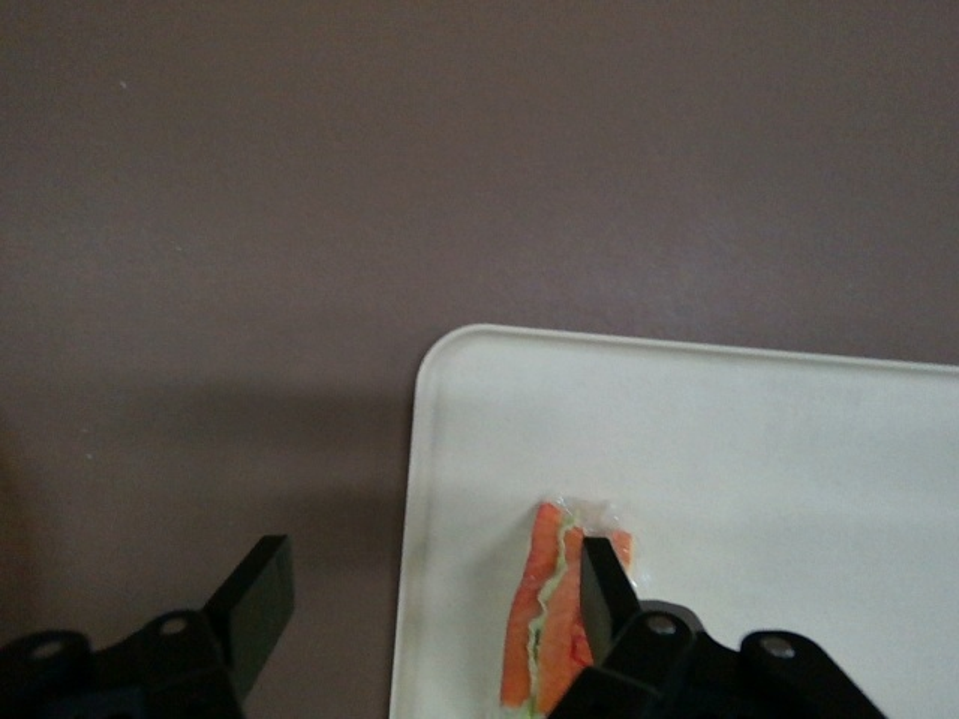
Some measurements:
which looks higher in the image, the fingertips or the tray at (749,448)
In the image, the tray at (749,448) appears higher than the fingertips.
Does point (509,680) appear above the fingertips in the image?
No.
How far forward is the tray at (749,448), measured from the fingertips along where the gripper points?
About 14.1 cm, forward only.
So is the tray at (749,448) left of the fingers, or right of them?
For the tray at (749,448), it's right.
